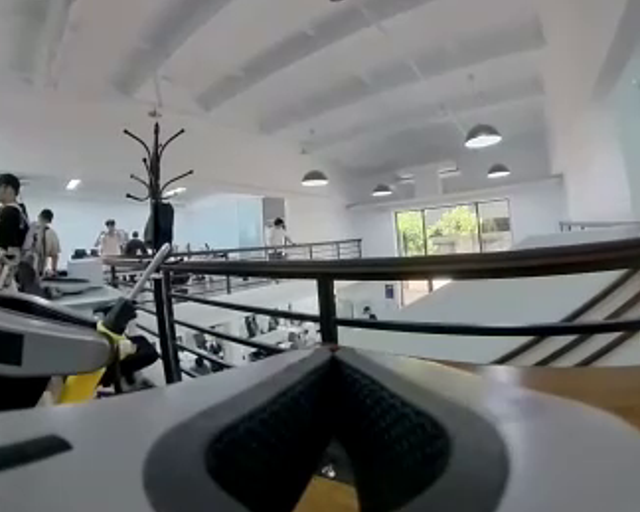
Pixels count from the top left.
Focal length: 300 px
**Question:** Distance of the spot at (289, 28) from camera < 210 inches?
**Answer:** Yes

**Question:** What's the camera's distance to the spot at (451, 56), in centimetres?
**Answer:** Close to 370.5 centimetres.

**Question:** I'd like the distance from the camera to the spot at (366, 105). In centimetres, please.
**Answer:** 510.6 centimetres.

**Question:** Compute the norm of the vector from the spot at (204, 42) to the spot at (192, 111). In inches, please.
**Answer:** 71.3 inches or so.

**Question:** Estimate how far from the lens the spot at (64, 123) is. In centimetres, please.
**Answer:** I'd estimate 390.4 centimetres.

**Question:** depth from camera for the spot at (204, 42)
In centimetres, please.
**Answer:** The camera is 330.9 centimetres from the spot at (204, 42).

